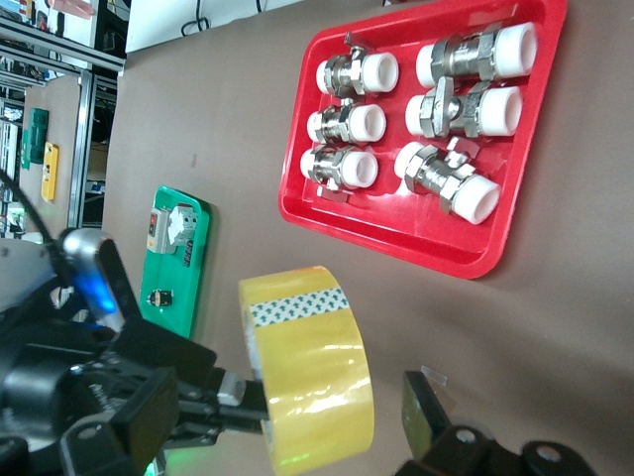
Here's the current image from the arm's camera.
measured depth of the spot at pixel (336, 272)	20.3 inches
distance from the spot at pixel (501, 76) to the spot at pixel (509, 384)	10.8 inches
the spot at pixel (501, 76) depth value	13.1 inches
farther item, the spot at pixel (509, 384) vs the spot at pixel (215, 250)	the spot at pixel (215, 250)
